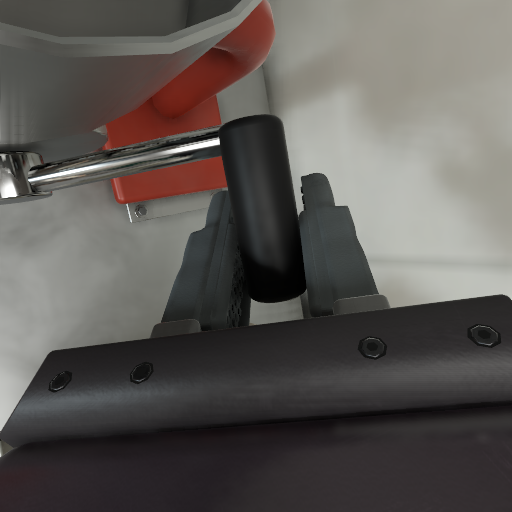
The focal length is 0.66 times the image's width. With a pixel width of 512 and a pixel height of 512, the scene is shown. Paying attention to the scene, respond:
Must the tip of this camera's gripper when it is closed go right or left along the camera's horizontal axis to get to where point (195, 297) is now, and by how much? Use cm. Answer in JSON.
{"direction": "left", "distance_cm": 2.4}

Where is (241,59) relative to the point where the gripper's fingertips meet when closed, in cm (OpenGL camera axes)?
(-1.7, 10.8, -7.3)

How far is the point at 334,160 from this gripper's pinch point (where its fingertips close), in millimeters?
261

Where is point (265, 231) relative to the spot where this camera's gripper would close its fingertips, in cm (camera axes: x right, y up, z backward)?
(-0.5, -1.2, 4.3)

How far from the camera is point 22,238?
27.2 cm

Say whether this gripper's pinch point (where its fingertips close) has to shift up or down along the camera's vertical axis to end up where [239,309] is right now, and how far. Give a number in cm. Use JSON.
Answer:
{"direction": "down", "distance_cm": 3.8}

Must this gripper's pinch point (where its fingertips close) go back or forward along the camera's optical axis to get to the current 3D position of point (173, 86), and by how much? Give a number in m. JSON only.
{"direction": "forward", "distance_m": 0.137}

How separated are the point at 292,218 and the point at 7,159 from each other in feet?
0.326

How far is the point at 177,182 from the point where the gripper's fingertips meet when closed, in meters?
0.212

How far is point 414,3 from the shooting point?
28.8cm

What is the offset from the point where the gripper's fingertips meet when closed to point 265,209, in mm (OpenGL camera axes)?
(-5, -6, 44)

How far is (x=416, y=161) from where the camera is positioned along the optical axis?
0.319m

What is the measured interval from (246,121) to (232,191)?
2.2 cm

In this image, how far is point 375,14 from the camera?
1.029 ft

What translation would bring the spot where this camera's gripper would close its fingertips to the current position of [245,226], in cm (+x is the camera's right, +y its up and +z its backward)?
(-1.1, -1.1, 4.1)

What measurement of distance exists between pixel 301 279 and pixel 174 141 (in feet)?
0.203

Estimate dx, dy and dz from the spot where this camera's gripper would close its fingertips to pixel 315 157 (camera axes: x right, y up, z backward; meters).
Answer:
(0.062, 0.095, -0.252)

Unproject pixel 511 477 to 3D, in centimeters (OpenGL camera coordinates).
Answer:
(3.0, -2.6, -4.1)

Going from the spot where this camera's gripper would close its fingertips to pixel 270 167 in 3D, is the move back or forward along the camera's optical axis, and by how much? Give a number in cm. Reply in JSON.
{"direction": "back", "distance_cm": 4.6}

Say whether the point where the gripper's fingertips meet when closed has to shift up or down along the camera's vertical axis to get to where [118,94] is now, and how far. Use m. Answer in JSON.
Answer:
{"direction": "up", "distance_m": 0.018}
